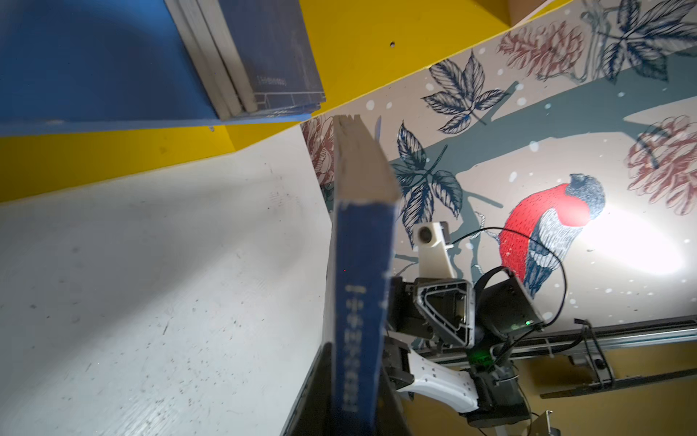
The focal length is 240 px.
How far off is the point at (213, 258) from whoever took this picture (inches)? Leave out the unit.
12.0
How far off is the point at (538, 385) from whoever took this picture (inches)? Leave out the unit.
30.1
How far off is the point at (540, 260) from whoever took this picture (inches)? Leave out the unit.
25.5
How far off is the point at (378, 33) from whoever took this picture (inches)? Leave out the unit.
11.5
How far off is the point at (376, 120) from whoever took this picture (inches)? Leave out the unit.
26.6
